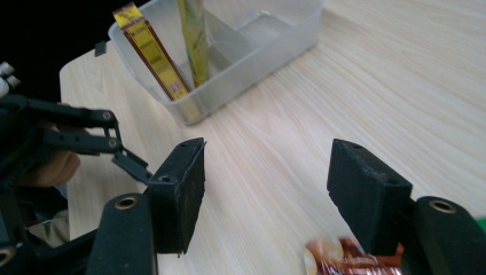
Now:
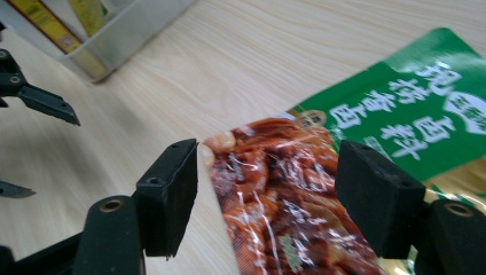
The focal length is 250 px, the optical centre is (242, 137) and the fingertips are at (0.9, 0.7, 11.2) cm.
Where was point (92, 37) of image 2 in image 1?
[200, 86]
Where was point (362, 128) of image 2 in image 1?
out of view
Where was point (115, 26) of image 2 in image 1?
[224, 77]
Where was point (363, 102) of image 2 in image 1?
out of view
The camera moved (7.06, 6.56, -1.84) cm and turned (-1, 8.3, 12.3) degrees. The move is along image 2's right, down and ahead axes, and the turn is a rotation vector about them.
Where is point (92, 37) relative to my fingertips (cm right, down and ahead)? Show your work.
Match in image 1: (200, 86)
Lens distortion: small
With the camera's turn undone = (200, 86) rotated by (1, -8.3, -12.3) degrees = (151, 94)
Disparity in x = 151 - 92 = 59 px
Pixels from centre = 151 - 242 = -91 px
Depth = (focal length × move right - pixels from centre × move ahead) / disparity = (250 × 7.06 - (-91) × (-1.84)) / 59 = (1765 - 167.44) / 59 = 1597.56 / 59 = 27.1 cm
Right of the camera ≈ -16.5 cm
Down from the camera ≈ -11.0 cm
Offset = (right, down, depth) - fingertips = (-16.5, -11.0, 27.1) - (0.9, 0.7, 11.2) = (-17.4, -11.7, 15.9) cm
Is that point where the fingertips would close? no
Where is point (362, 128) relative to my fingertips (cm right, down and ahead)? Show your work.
Match in image 1: out of view, so can't triangulate
Depth by eye ≈ 18.6 cm
Right of the camera = (x - centre x) × depth / focal length = (362 - 242) × 18.6 / 250 = 8.9 cm
Down from the camera = (y - centre y) × depth / focal length = (128 - 137) × 18.6 / 250 = -0.7 cm
Offset = (right, down, depth) - fingertips = (8.9, -0.7, 18.6) - (0.9, 0.7, 11.2) = (8.0, -1.4, 7.4) cm
Is that point where the fingertips would close? no
